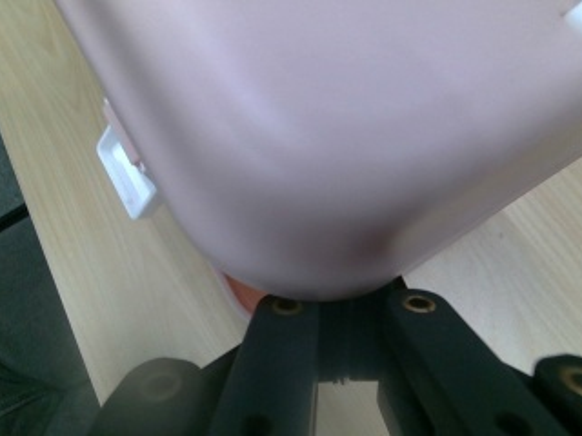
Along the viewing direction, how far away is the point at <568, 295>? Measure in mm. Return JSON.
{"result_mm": 231}
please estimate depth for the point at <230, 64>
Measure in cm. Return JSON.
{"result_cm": 8.2}
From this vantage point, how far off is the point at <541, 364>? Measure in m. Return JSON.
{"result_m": 0.060}
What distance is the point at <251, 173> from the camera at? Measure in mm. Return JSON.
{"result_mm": 77}
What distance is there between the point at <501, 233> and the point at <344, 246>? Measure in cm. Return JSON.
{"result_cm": 20.9}
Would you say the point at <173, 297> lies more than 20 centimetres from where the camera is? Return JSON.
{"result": true}
